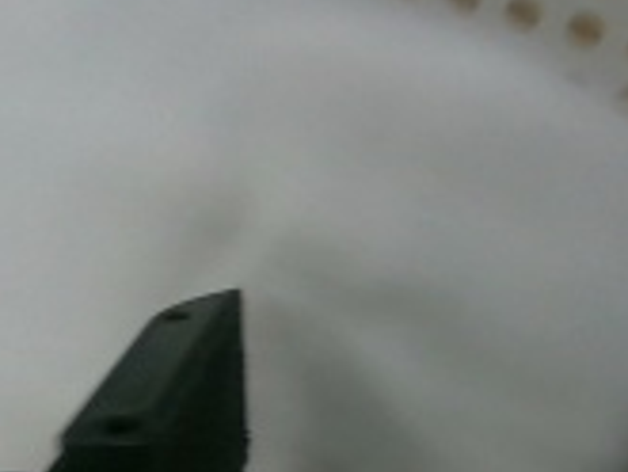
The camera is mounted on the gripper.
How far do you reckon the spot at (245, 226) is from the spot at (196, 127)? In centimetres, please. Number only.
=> 3.1
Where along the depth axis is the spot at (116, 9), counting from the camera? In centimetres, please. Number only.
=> 21.7
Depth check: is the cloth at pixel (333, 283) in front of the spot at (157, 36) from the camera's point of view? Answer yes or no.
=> Yes
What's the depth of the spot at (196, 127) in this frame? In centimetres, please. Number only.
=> 19.6
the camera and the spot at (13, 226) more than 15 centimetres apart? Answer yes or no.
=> Yes
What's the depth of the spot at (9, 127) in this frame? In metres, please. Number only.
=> 0.210
